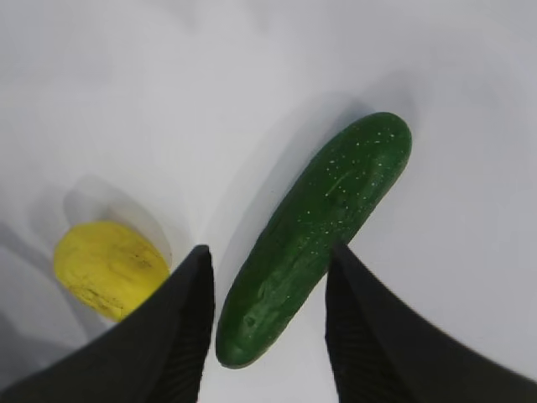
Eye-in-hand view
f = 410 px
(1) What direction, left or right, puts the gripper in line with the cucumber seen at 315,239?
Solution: My answer: right.
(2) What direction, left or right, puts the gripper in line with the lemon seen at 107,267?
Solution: My answer: left.
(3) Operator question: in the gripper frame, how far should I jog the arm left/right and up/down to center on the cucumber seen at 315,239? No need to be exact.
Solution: You'd move 3 centimetres to the right and 4 centimetres down.
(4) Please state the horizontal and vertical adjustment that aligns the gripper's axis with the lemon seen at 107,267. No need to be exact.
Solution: In the end effector's frame, pointing the fingers straight at the lemon seen at 107,267 calls for a shift of 8 centimetres to the left and 6 centimetres down.
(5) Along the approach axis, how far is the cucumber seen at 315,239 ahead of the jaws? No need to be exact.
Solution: 9 centimetres.
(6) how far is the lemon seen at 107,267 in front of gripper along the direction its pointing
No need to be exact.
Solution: I'd say 9 centimetres.
